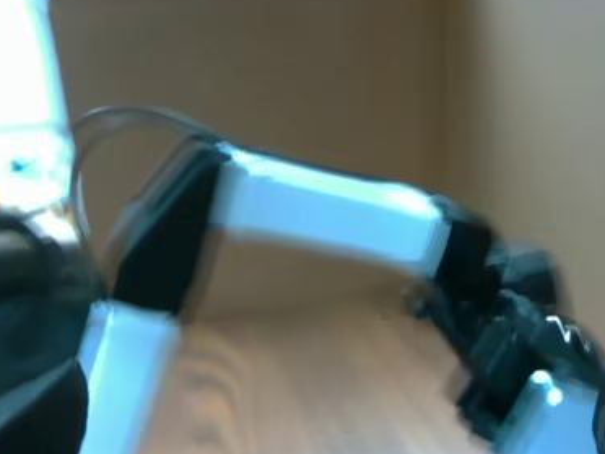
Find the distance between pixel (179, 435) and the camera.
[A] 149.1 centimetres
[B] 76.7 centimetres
[B]
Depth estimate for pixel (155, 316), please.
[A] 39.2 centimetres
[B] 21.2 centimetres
[A]
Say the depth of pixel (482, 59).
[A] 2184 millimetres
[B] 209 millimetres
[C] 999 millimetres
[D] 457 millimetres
[C]
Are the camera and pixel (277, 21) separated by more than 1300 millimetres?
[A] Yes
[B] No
[B]
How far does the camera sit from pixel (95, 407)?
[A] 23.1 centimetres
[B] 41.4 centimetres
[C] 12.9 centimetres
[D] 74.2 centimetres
[B]
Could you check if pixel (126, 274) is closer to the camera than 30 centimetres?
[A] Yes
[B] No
[B]
